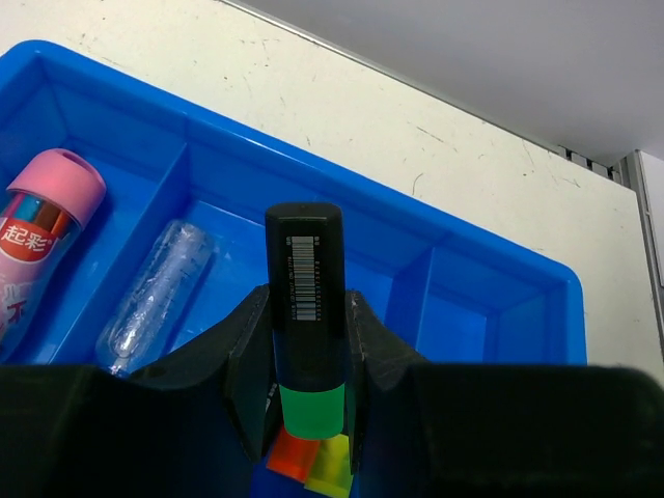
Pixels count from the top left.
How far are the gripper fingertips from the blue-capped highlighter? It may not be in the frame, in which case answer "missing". missing
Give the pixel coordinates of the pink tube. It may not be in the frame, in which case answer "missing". (42, 228)
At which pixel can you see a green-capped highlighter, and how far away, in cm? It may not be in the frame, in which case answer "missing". (304, 301), 13.4 cm
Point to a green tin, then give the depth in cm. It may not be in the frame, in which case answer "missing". missing
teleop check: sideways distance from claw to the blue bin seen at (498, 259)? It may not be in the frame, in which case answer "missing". 11.5 cm to the right
